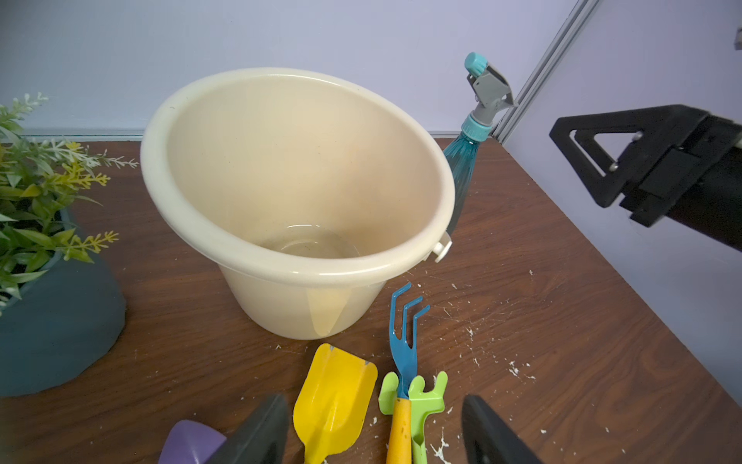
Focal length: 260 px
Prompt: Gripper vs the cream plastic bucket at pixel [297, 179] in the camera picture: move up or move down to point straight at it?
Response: up

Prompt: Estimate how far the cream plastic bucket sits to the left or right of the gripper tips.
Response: 8.7 cm to the left

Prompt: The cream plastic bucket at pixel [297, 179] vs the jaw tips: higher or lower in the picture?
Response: higher

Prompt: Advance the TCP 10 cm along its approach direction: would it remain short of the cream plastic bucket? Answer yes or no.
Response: yes

